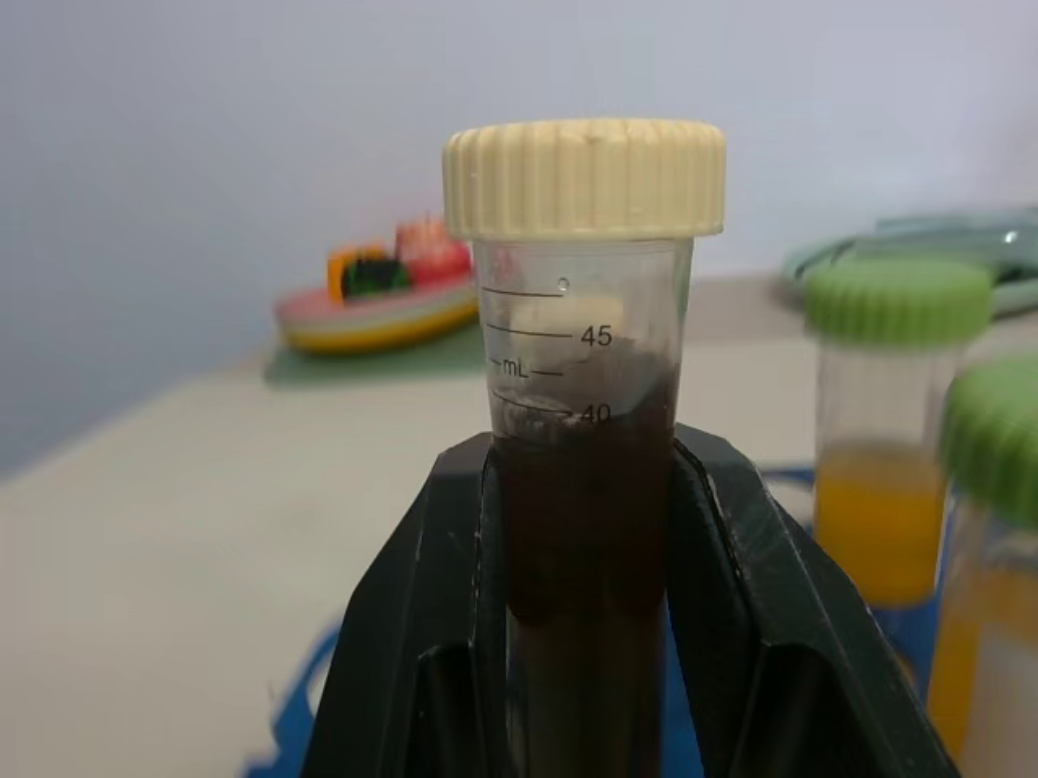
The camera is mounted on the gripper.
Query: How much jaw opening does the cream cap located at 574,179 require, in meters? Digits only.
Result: 0.012
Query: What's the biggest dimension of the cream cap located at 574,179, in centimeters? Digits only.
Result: 3.2
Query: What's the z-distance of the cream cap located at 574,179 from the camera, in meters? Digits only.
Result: 0.066
